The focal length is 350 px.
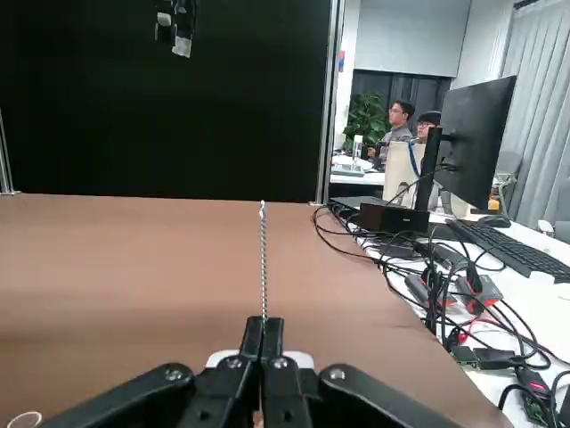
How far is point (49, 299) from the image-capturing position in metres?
0.569

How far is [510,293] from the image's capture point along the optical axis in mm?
715

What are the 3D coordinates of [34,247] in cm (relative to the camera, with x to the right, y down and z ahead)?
(-56.7, 7.2, 77.0)

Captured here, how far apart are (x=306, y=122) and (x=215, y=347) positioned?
96.0 cm

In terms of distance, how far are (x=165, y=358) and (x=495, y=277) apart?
729mm

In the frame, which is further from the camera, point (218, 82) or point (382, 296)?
point (218, 82)

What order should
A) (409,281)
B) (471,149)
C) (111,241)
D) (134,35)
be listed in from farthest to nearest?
1. (134,35)
2. (471,149)
3. (111,241)
4. (409,281)

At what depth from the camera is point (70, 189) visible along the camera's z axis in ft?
4.096

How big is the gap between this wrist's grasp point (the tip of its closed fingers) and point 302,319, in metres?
0.425

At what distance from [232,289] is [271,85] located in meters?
0.831

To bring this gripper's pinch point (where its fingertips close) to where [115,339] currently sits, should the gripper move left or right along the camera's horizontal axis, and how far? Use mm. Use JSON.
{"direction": "left", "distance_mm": 232}

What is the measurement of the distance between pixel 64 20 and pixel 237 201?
80.6cm

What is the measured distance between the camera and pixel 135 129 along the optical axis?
3.981 ft

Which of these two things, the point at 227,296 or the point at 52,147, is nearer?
the point at 227,296

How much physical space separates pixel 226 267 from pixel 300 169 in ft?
2.174

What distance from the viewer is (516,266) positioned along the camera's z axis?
0.839 m

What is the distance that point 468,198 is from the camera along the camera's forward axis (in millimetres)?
927

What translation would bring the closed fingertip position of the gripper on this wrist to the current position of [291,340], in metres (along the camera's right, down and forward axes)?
(0.017, 0.129, 0.353)

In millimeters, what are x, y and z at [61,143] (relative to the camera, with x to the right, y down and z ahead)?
(-790, -254, 1201)

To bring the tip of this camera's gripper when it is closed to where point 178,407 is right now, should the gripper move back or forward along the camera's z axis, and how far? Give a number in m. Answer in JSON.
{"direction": "back", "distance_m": 0.070}

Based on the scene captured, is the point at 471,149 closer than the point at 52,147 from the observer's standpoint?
Yes

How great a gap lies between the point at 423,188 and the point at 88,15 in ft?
3.994

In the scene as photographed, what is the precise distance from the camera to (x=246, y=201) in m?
1.320

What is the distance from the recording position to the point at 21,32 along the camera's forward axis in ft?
3.600

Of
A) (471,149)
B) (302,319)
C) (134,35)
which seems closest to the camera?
(302,319)

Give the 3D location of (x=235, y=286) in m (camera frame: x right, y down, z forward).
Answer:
(-0.096, 0.135, 0.656)

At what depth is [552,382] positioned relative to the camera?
1.527 ft
